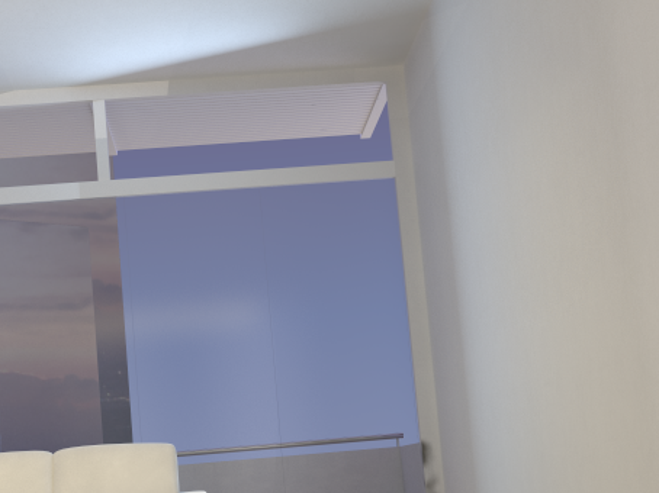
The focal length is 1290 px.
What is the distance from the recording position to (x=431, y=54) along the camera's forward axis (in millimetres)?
8586

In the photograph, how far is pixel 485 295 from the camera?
7.44 meters

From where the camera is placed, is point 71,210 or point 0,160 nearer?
point 71,210

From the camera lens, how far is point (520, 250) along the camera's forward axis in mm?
6574

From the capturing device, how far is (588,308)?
18.0ft

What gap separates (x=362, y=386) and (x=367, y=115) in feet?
8.24

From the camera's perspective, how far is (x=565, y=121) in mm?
5654

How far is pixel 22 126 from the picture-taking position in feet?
33.1

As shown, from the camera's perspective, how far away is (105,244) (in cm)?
934

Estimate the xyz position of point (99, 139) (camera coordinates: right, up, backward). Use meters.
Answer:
(-1.69, 0.78, -9.45)

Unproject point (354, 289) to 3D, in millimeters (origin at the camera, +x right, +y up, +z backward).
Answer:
(185, -316, -9446)

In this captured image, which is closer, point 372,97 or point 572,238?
point 572,238

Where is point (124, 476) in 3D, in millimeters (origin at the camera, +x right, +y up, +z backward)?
(-1060, -1186, -6552)

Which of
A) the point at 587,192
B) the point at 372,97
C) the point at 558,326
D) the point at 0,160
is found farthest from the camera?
the point at 0,160

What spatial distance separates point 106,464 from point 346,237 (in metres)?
3.41

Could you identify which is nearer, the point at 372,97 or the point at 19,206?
the point at 19,206

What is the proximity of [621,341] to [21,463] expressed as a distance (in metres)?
3.22

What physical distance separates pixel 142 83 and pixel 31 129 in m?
1.20

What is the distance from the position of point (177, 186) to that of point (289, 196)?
2.70ft

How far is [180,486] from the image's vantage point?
9.08m

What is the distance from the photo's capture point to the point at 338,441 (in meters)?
9.23

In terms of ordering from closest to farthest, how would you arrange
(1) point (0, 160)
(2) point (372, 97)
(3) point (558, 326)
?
(3) point (558, 326) < (2) point (372, 97) < (1) point (0, 160)

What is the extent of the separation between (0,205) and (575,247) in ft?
16.7
